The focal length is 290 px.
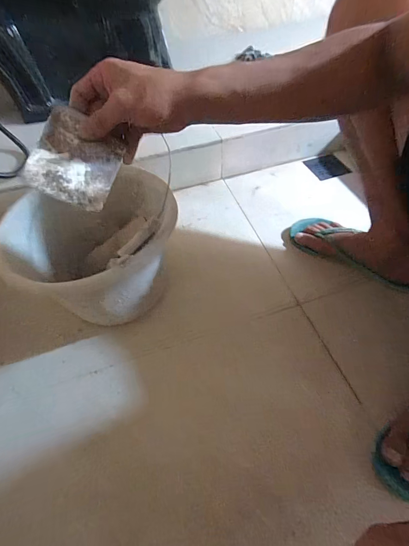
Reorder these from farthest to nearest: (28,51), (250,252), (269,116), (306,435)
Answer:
1. (28,51)
2. (250,252)
3. (306,435)
4. (269,116)

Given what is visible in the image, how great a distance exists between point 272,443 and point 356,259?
0.390 metres

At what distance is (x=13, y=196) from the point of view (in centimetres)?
67.9

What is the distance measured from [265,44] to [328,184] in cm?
85.1

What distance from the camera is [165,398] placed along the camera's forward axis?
1.629 feet

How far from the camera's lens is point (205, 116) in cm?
31.8

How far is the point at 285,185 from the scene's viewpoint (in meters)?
0.789

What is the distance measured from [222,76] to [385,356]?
19.31 inches

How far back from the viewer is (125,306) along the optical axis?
0.509 metres

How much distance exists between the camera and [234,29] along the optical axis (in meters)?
1.159

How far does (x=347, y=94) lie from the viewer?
0.327 meters

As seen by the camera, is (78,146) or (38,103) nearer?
(78,146)

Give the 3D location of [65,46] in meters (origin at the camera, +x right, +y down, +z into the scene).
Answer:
(-0.370, -0.603, 0.785)

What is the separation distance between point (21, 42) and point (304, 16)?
3.668ft

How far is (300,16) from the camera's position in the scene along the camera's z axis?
1225 mm

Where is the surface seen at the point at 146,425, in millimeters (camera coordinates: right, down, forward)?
(-92, 241, 466)

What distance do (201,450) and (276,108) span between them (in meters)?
0.470

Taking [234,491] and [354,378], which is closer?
[234,491]

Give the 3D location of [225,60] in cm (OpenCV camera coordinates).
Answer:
(8.8, -88.7, 122.9)

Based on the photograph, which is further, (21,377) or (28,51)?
(28,51)

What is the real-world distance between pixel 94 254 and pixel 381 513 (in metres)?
0.610

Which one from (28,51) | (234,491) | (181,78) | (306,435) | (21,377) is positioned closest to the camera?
(181,78)

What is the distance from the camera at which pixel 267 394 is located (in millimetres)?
496
